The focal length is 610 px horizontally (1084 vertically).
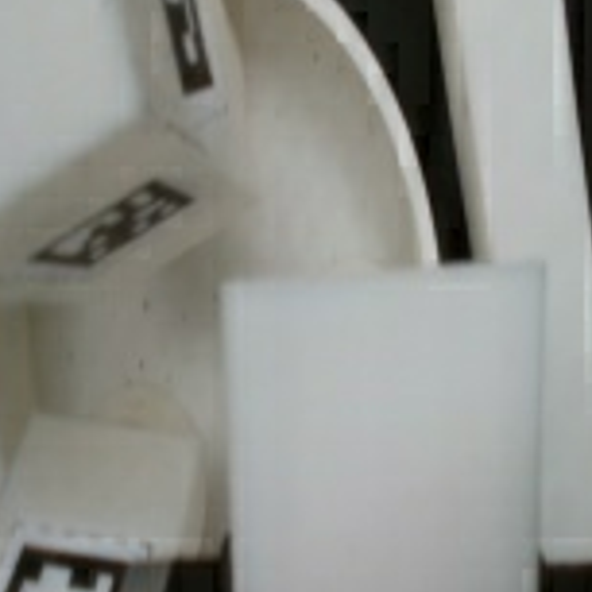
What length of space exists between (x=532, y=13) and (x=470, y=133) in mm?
17

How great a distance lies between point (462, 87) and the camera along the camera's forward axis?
0.391ft

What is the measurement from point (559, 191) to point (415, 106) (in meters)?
0.038

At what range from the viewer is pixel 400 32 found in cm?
14.4

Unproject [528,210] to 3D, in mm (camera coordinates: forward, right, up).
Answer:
(120, 47, 10)

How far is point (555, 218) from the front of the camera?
0.393 feet

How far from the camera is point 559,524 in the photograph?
12.9 centimetres

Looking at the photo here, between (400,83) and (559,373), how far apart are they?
52 millimetres

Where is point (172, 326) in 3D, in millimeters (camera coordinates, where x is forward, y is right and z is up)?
(145, -29, -4)

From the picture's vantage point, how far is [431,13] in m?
0.143

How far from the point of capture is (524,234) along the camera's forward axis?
0.121 metres

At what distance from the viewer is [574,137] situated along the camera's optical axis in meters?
0.117

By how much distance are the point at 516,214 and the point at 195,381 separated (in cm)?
7.6

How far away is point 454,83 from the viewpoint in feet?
0.417

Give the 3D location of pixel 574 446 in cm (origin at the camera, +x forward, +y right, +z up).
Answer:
(12.6, 5.9, -1.8)

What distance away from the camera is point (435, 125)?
145 mm
